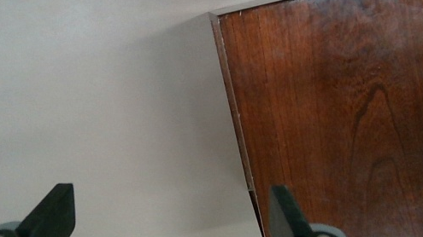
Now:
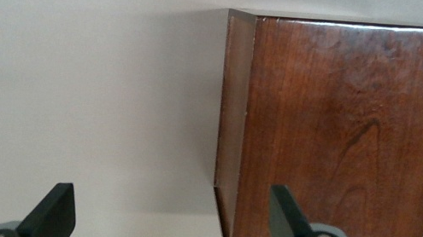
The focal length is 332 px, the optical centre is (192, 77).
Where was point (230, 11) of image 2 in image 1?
[209, 15]
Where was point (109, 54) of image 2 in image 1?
[108, 90]
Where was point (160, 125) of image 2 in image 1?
[177, 144]
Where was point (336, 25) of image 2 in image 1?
[302, 0]
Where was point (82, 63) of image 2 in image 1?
[86, 106]
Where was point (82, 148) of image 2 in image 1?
[110, 186]
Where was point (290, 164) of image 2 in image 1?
[301, 153]
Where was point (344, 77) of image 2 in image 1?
[329, 49]
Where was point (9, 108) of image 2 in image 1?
[34, 166]
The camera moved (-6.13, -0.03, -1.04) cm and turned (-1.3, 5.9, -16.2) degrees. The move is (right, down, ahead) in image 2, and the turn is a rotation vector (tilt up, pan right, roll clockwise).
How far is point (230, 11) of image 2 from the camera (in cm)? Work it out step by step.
Same point in image 1: (209, 15)
Lens distortion: small
Corrected for the turn = (209, 15) rotated by (1.3, -5.9, 16.2) degrees = (193, 10)
Parallax in x = 193 - 230 = -37 px
Pixels from centre = 193 - 192 = 1 px
Depth = (focal length * move right - pixels from centre * move ahead) / parallax = (332 * (-6.13) - 1 * (-1.04)) / (-37) = (-2035.16 - (-1.04)) / (-37) = -2034.12 / (-37) = 55.0 cm
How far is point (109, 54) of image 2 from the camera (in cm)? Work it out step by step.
Same point in image 1: (108, 90)
Lens distortion: small
Corrected for the turn = (108, 90) rotated by (1.3, -5.9, 16.2) degrees = (72, 53)
Parallax in x = 72 - 109 = -37 px
Pixels from centre = 72 - 192 = -120 px
Depth = (focal length * move right - pixels from centre * move ahead) / parallax = (332 * (-6.13) - (-120) * (-1.04)) / (-37) = (-2035.16 - 124.8) / (-37) = -2159.96 / (-37) = 58.4 cm
